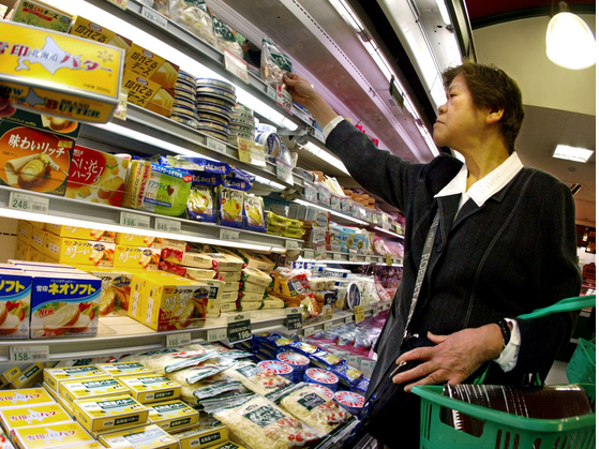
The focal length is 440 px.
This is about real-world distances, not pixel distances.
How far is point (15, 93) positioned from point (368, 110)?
3369mm

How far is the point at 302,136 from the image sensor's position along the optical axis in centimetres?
250

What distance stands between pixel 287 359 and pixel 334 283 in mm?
1052

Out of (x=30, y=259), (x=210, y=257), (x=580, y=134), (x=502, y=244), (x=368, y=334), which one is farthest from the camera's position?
(x=580, y=134)

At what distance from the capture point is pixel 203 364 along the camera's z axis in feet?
6.28

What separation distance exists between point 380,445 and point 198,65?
5.54 ft

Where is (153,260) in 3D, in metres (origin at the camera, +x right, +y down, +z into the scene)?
(-0.71, 0.18, 2.09)

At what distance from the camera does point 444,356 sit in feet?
3.69

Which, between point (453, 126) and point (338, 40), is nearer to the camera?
point (453, 126)

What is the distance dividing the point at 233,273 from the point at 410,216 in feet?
3.31

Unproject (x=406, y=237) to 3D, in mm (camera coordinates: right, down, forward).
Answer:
(377, 46, 1570)

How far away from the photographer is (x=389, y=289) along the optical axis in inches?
188

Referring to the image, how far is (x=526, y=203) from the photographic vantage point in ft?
4.36

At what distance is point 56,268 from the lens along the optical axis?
146 centimetres

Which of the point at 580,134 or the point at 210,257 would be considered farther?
the point at 580,134

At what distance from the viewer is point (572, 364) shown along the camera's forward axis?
1.28 m

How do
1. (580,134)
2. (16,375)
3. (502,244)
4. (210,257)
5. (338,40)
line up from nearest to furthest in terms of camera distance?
(502,244) < (16,375) < (210,257) < (338,40) < (580,134)

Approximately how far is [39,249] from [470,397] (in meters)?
1.71

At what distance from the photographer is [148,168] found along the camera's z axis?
1560 mm

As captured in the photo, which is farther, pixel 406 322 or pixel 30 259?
pixel 30 259

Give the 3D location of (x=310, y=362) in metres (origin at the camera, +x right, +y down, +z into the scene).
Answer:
(0.06, 0.85, 2.69)

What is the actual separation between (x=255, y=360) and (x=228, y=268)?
762 mm

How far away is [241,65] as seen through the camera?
1841 millimetres
